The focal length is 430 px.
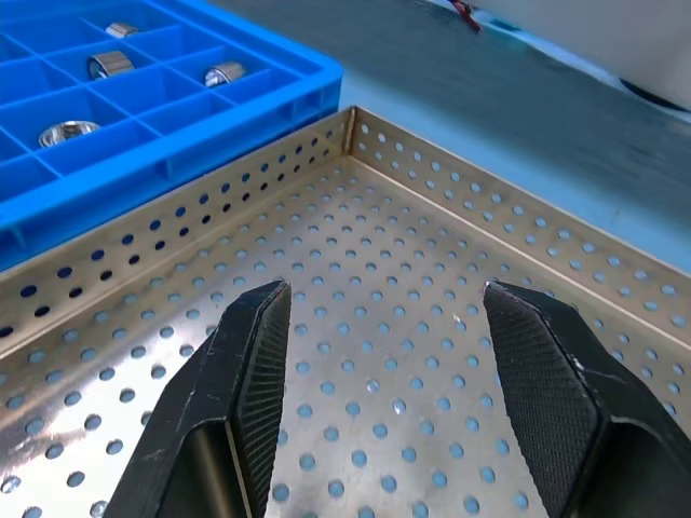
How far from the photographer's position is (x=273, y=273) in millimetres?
234

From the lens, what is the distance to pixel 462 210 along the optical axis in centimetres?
28.6

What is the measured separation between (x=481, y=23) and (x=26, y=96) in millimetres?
529

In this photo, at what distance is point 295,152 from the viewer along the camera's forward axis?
26.8 cm

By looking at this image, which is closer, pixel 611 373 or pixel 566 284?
pixel 611 373

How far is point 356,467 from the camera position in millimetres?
170

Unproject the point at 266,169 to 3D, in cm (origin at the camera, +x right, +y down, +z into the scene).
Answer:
(-4.5, -5.4, 25.6)

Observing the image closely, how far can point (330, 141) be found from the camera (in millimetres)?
296

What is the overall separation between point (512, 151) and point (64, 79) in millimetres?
332

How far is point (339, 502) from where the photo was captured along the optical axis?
0.526ft

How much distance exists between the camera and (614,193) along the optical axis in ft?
1.075

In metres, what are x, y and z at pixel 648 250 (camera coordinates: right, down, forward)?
(0.208, -0.006, 0.285)

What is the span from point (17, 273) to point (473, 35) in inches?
21.91

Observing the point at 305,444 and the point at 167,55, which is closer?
the point at 305,444

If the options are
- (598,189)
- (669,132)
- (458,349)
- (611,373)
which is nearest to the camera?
(611,373)

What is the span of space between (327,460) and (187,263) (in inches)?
4.89

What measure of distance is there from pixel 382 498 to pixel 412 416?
0.122 ft

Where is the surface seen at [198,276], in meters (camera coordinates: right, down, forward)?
(-0.075, 0.009, 0.224)

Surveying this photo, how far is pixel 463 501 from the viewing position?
0.546ft

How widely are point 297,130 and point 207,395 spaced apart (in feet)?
0.774

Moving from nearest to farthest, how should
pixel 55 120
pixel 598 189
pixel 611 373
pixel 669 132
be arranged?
1. pixel 611 373
2. pixel 55 120
3. pixel 598 189
4. pixel 669 132

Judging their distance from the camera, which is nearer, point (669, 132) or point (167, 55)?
point (167, 55)

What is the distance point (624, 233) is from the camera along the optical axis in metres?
0.294
